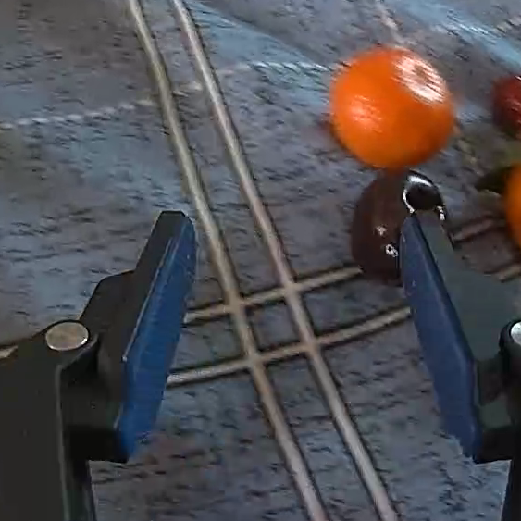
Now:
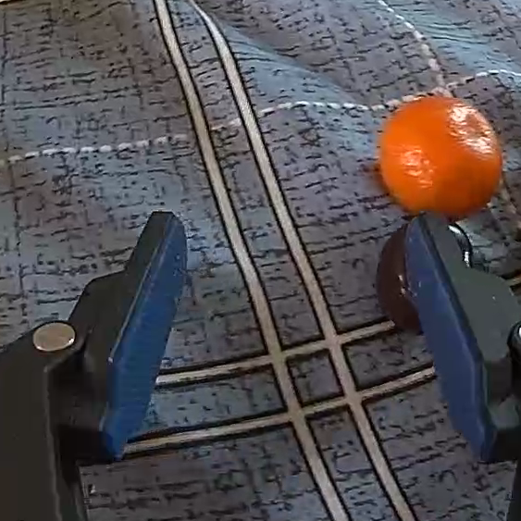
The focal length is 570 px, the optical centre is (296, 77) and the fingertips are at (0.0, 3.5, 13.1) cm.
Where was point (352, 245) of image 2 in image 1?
[309, 197]
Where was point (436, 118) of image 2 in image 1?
[383, 69]
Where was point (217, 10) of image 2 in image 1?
out of view
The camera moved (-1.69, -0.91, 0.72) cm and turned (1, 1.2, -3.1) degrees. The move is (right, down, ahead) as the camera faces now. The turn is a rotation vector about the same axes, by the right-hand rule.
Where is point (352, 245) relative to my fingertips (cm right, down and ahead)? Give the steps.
In image 1: (309, 197)
Lens distortion: small
With the camera's turn undone = (309, 197) rotated by (-1, -1.2, 3.1) degrees = (290, 208)
Shift in x = 290 - 352 = -62 px
Pixels from centre = 290 - 296 = -6 px
Depth = (focal length · move right - pixels from centre · move ahead) / shift = (570 · (-1.69) - (-6) · 0.72) / (-62) = (-963.3 - (-4.32)) / (-62) = -958.98 / (-62) = 15.5 cm
Right of the camera ≈ 1.6 cm
Down from the camera ≈ 4.7 cm
Offset = (right, down, depth) - fingertips = (1.6, 4.7, 15.5) - (0.0, 3.5, 13.1) = (1.6, 1.2, 2.4) cm
Between the fingers? no
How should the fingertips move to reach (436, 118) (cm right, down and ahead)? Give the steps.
In image 1: (383, 69)
Lens distortion: small
With the camera's turn undone = (383, 69) rotated by (-1, -1.2, 3.1) degrees = (371, 83)
Shift in x = 371 - 436 = -65 px
Pixels from centre = 371 - 296 = 75 px
Depth = (focal length · move right - pixels from centre · move ahead) / shift = (570 · (-1.69) - 75 · 0.72) / (-65) = (-963.3 - 54) / (-65) = -1017.3 / (-65) = 15.7 cm
Right of the camera = (x - centre x) · depth / focal length = (436 - 296) · 15.7 / 570 = 3.9 cm
Down from the camera = (y - centre y) · depth / focal length = (118 - 77) · 15.7 / 570 = 1.1 cm
Offset = (right, down, depth) - fingertips = (3.9, 1.1, 15.7) - (0.0, 3.5, 13.1) = (3.9, -2.4, 2.6) cm
Between the fingers? no
